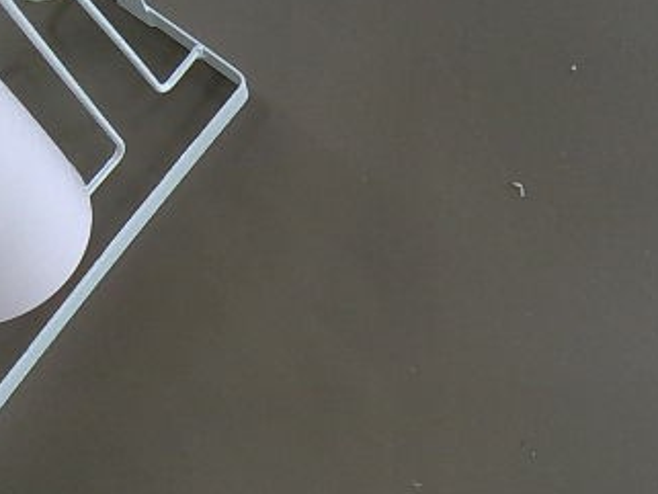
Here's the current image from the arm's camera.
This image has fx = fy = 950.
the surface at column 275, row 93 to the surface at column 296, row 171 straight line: 3.8 centimeters
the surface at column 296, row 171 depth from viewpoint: 43.2 centimeters
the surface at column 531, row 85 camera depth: 44.0 centimeters
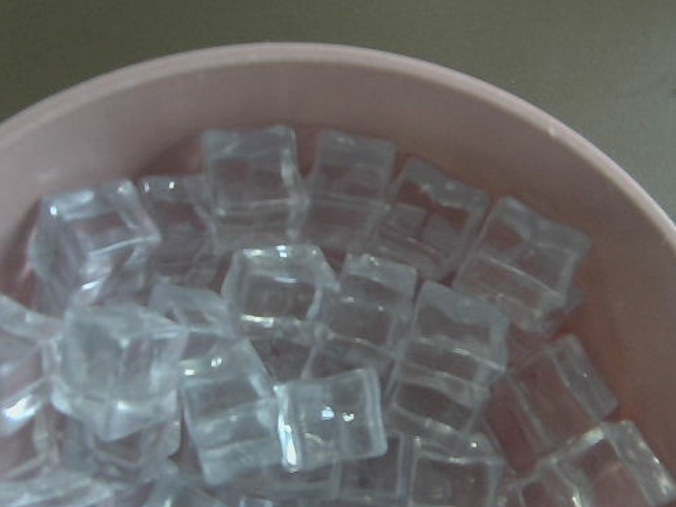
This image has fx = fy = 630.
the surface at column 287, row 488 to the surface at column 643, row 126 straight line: 18.1 centimeters
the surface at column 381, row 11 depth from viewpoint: 22.3 centimeters
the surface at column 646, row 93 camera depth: 23.4 centimeters
